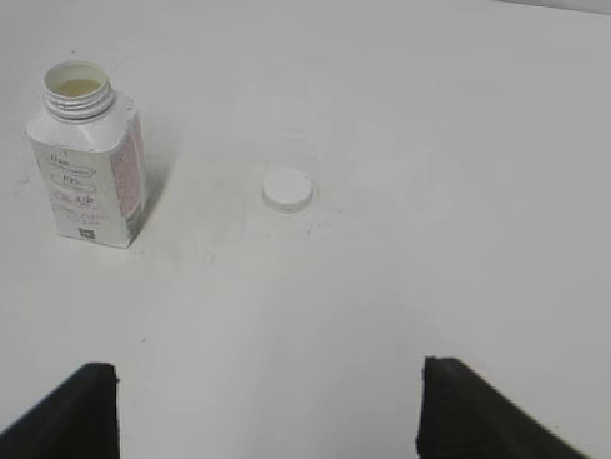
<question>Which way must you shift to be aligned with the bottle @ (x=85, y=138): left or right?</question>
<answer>Left.</answer>
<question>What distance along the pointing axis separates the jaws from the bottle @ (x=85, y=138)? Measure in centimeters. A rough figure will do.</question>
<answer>About 26 centimeters.</answer>
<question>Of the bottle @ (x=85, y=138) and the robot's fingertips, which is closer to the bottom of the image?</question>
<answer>The robot's fingertips.</answer>
